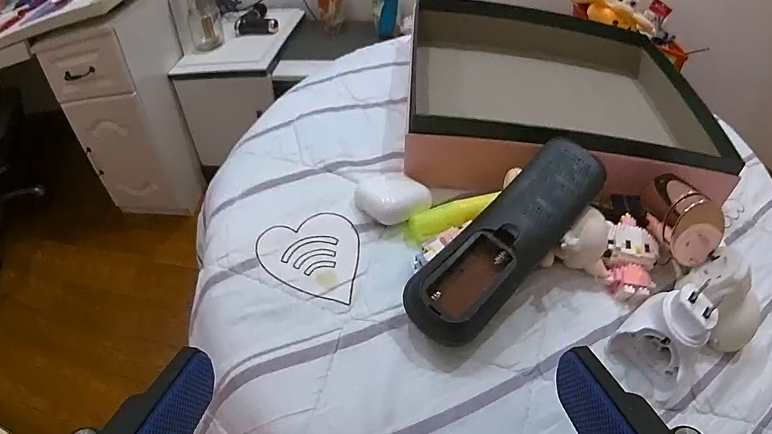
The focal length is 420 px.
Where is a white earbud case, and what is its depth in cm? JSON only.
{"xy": [392, 200], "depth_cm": 26.0}
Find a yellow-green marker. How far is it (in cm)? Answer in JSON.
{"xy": [449, 214], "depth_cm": 25.7}
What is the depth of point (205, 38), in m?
0.992
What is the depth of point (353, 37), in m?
1.110
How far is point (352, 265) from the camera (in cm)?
24.8
